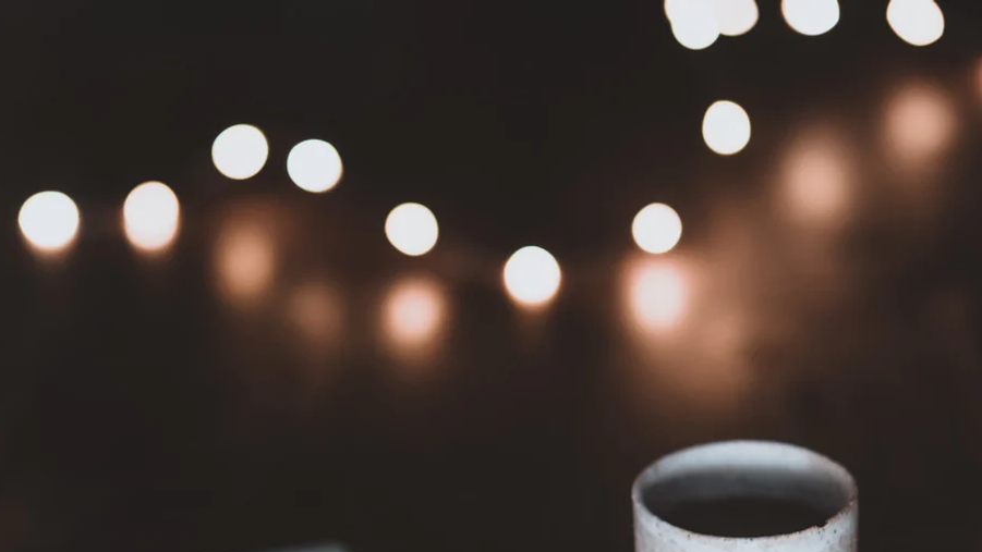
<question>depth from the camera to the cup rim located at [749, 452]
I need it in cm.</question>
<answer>Approx. 85.6 cm.</answer>
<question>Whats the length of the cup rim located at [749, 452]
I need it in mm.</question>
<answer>Approx. 74 mm.</answer>
